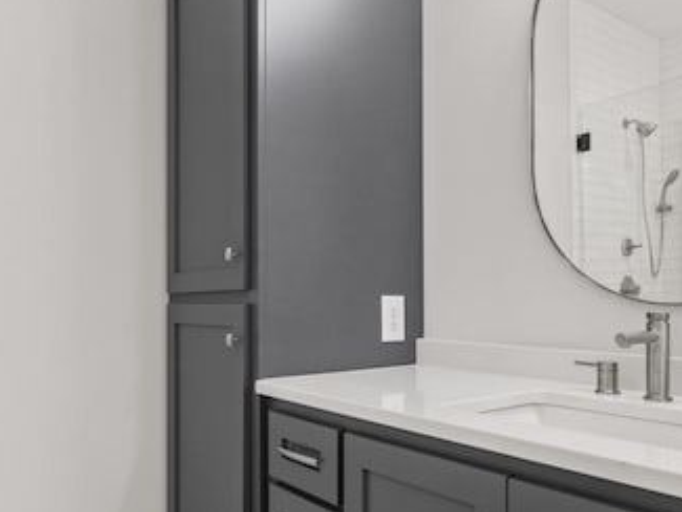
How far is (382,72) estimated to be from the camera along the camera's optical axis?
6.11 feet

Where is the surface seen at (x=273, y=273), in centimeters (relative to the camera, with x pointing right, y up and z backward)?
(-16, -5, -155)

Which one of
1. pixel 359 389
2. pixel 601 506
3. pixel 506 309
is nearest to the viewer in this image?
pixel 601 506

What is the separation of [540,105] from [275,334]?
83 cm

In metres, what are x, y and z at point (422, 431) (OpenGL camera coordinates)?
(0.13, -0.28, -1.04)

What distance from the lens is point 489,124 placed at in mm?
1756

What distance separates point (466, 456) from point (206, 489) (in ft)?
3.00

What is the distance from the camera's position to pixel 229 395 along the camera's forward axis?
1585mm

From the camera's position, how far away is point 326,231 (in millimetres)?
1673

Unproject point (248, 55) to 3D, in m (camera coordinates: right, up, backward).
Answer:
(-0.22, 0.46, -1.61)

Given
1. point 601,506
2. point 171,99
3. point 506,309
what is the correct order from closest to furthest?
point 601,506
point 506,309
point 171,99

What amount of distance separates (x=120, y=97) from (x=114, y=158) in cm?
18

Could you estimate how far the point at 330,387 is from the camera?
1401 millimetres

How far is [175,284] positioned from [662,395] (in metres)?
1.28

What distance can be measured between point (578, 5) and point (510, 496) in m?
1.16

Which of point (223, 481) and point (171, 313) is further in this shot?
point (171, 313)

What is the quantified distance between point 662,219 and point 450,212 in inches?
23.5

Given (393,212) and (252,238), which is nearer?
(252,238)

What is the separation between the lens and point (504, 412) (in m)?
1.33

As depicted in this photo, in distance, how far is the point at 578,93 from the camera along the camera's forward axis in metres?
1.55

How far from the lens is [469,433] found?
3.15 feet

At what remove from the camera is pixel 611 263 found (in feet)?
4.70
